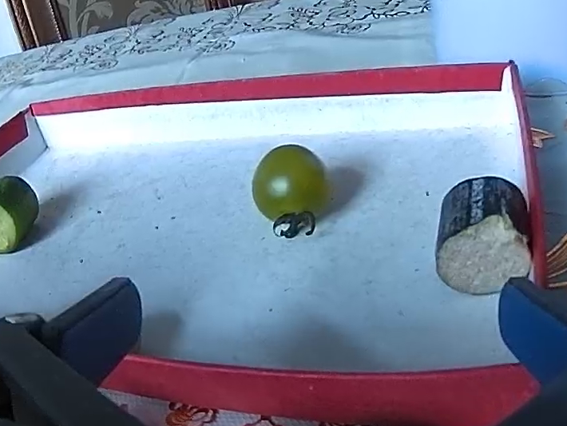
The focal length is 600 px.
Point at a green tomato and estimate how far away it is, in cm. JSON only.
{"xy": [291, 187], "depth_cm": 24.7}
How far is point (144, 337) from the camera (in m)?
0.22
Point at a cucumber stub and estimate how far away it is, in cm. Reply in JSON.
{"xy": [2, 216], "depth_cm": 27.6}
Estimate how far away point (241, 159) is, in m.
0.32
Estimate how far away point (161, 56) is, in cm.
52.9
